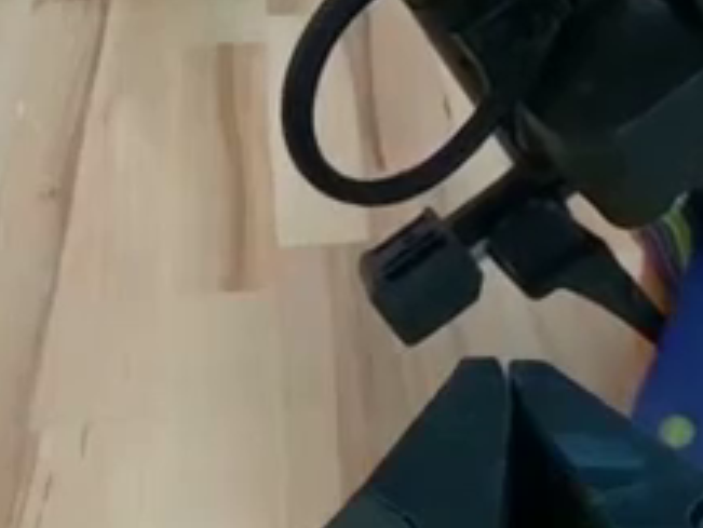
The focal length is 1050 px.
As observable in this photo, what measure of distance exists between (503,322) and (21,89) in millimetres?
295

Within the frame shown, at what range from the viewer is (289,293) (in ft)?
1.46

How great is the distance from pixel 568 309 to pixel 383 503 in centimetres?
37.0

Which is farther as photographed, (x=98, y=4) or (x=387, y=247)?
(x=98, y=4)

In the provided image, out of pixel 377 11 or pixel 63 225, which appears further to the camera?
pixel 377 11

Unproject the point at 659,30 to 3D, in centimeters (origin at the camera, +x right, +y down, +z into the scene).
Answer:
(8.4, -6.3, 27.8)

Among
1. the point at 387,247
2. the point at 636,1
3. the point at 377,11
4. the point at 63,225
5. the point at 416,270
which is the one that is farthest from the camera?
the point at 377,11

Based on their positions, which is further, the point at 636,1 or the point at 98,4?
the point at 98,4

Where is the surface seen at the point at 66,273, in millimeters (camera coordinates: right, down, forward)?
(-120, 4, 456)

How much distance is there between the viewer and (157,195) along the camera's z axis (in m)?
0.49

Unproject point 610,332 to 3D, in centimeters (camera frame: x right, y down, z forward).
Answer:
(10.5, 2.7, 42.2)

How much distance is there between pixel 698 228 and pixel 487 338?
0.329 feet

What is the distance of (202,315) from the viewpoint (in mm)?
434

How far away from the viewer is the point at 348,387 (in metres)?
0.40

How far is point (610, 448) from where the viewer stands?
0.08 metres

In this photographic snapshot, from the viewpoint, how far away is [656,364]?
33.3 centimetres

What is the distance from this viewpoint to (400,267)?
33.2cm

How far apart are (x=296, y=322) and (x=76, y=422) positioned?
0.09 metres

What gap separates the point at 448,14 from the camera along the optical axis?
11.93 inches

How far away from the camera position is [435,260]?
325 millimetres

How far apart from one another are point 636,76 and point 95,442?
0.23 m

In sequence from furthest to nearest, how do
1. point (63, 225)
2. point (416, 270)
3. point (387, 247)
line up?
point (63, 225), point (387, 247), point (416, 270)

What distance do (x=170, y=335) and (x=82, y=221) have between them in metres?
0.09
